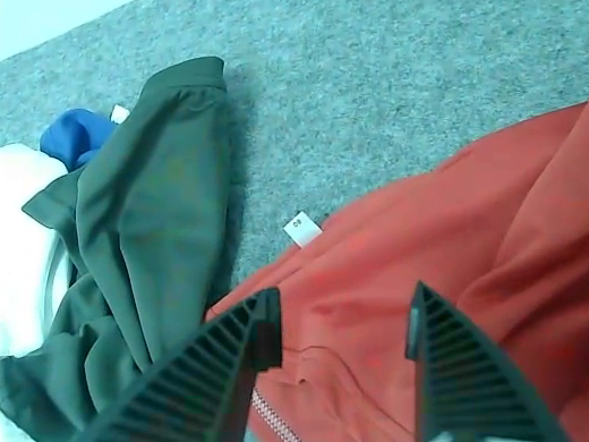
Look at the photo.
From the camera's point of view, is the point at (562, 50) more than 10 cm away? Yes.
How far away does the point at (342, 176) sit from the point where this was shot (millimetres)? Along the camera's viewing axis, the point at (342, 176) is 311 mm out.
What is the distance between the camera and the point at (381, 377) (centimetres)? From the lens, the point at (381, 377) is about 23.1 cm away.
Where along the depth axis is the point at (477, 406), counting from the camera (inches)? Along the camera's viewing axis, the point at (477, 406) is 3.4 in out.
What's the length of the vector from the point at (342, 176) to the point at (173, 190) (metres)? The actual distance between the point at (342, 176) and the point at (173, 190) is close to 0.103 m.
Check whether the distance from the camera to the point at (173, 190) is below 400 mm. Yes.
